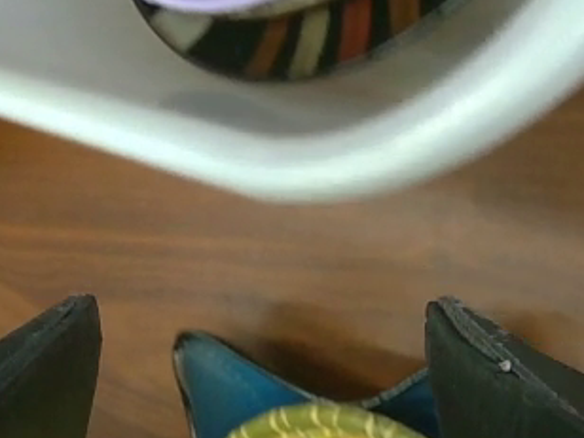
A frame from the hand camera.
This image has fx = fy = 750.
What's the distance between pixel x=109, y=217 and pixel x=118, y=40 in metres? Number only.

0.134

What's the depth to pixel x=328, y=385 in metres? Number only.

0.332

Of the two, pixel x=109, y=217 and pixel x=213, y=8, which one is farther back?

pixel x=109, y=217

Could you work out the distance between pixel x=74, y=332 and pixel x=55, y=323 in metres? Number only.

0.005

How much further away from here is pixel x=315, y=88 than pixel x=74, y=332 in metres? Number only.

0.125

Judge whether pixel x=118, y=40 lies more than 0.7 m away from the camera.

no

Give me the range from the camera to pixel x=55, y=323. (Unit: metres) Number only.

0.123

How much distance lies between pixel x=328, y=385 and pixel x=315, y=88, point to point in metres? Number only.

0.143

